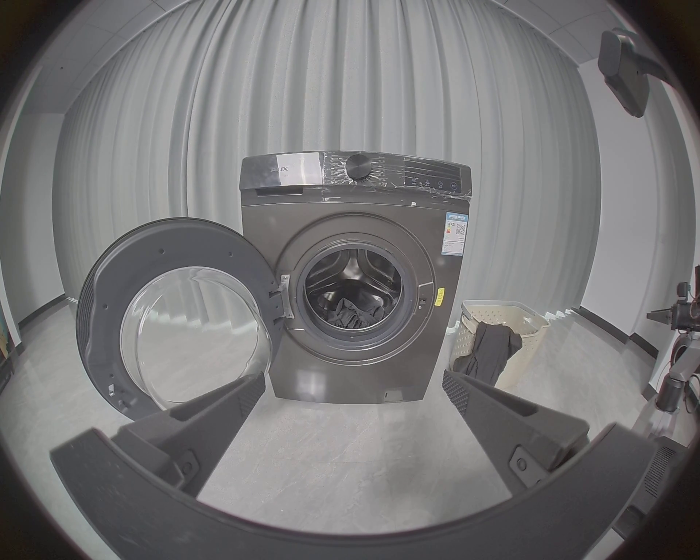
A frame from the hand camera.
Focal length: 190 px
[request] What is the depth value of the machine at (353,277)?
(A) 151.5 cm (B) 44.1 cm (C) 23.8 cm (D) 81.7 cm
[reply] (D) 81.7 cm
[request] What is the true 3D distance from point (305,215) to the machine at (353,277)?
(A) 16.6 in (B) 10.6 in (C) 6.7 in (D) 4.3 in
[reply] (A) 16.6 in
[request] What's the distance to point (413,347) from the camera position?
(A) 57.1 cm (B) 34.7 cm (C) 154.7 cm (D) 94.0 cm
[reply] (A) 57.1 cm
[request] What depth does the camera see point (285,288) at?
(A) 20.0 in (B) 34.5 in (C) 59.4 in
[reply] (A) 20.0 in
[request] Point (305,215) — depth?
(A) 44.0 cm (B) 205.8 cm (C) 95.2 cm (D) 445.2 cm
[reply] (A) 44.0 cm
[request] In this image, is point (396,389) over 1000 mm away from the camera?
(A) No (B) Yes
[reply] (A) No
